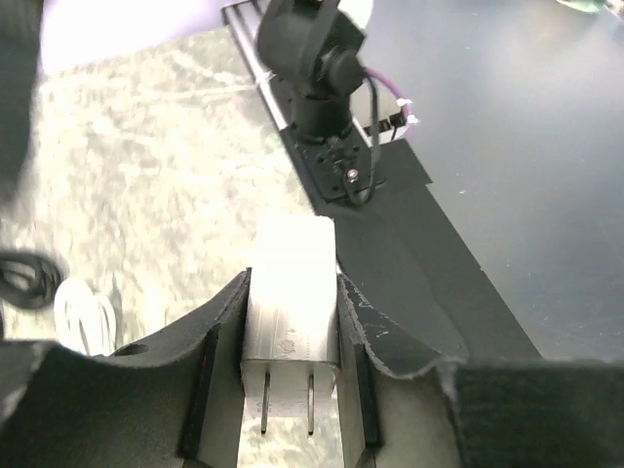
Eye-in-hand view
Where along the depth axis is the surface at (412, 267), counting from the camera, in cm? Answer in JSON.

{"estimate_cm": 34.7}

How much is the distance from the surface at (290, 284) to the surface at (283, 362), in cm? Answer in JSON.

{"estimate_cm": 2.4}

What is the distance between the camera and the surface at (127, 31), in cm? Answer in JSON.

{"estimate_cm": 53.9}

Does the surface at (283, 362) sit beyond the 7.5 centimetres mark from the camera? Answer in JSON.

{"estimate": true}

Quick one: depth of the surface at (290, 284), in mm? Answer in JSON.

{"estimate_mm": 119}

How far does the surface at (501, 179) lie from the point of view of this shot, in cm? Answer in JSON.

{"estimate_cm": 39.3}

